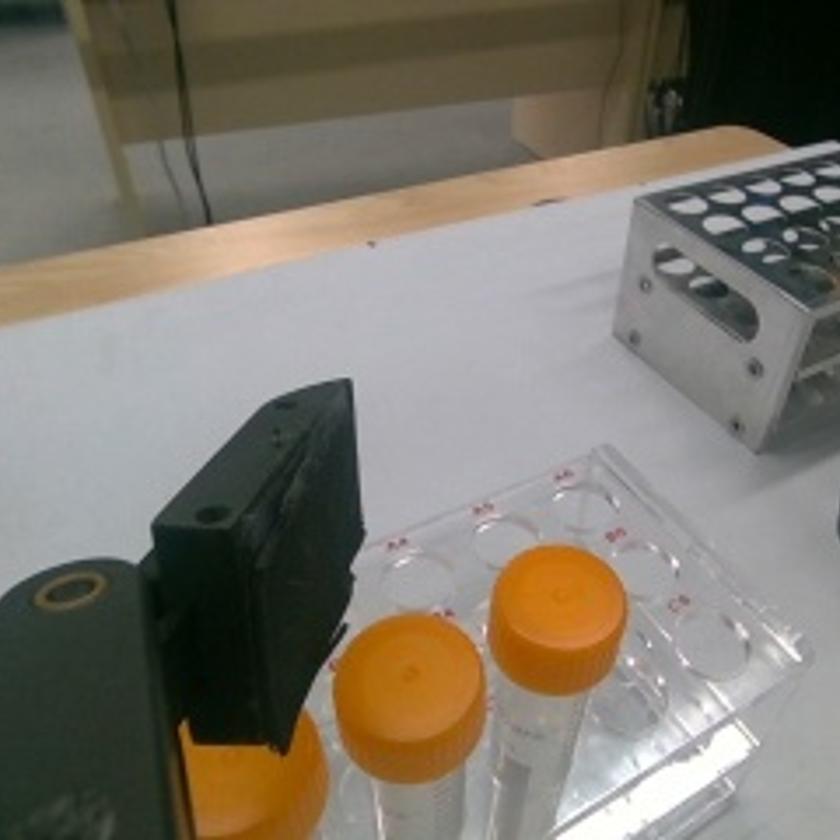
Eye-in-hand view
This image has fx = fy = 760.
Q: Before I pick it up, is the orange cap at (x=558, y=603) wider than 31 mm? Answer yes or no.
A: no
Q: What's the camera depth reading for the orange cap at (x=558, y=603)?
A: 113 mm
